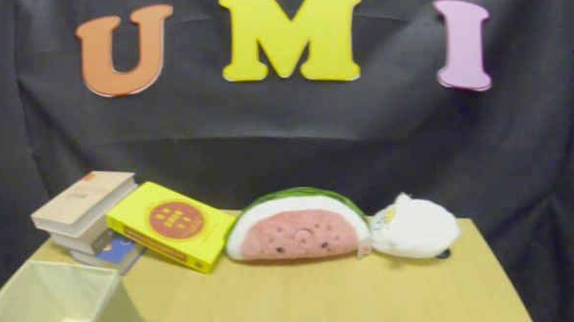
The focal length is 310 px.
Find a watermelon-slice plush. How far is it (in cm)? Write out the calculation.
Location: (303, 222)
Endpoints: (233, 227), (366, 219)
Apparent size = √((366 - 233)² + (227 - 219)²) = 133 px
Real size ≈ 27.0 cm
Depth = focal length · real size / apparent size = 310 · 27.0 / 133 = 62.9 cm
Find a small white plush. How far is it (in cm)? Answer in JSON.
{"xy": [414, 230], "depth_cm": 59.7}
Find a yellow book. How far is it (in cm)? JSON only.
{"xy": [160, 217], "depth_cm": 63.8}
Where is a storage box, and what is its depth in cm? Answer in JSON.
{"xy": [52, 293], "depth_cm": 41.7}
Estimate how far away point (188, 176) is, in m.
0.870
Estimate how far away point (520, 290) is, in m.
0.835
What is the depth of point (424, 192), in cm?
85.1
